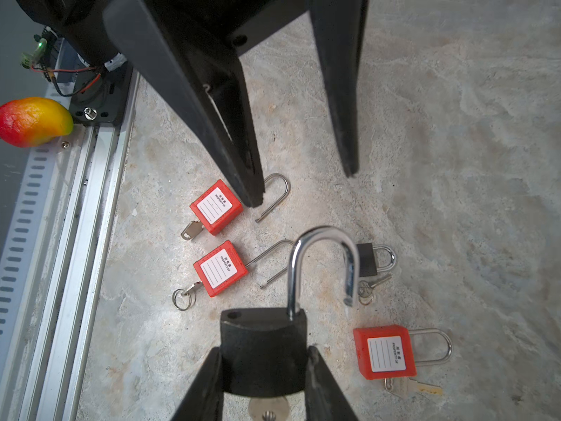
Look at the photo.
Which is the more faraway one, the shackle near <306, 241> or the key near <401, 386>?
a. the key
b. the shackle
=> a.
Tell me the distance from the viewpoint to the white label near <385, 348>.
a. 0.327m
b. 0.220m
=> b.
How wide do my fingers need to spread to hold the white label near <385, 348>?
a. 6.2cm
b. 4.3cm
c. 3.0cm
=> c.
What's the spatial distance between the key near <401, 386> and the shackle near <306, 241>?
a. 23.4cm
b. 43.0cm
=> a.
